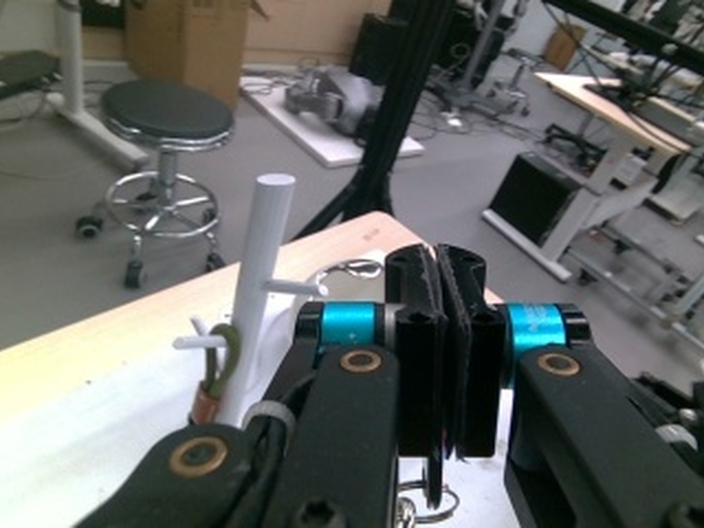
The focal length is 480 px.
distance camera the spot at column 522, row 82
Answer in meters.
4.18

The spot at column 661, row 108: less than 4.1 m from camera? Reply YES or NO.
YES

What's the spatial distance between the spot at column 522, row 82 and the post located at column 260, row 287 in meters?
4.51

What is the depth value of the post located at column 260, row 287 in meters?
0.29

